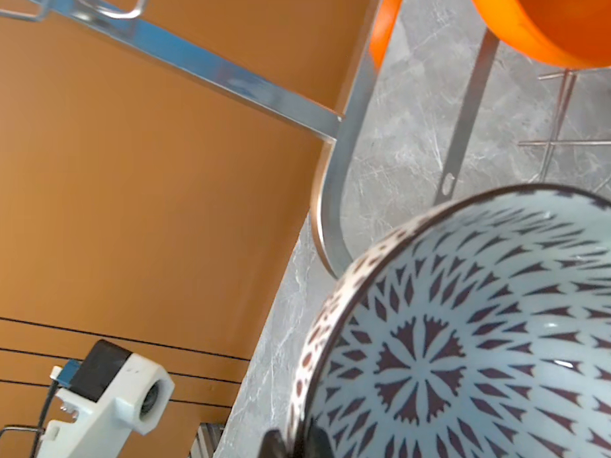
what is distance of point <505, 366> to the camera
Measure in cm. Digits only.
13.8
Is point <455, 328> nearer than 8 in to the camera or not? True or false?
True
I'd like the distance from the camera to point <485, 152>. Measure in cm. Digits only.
32.8
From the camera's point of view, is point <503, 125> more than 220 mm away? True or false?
True
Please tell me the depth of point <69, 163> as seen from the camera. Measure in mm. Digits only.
479
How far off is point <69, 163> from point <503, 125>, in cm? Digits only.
43.3
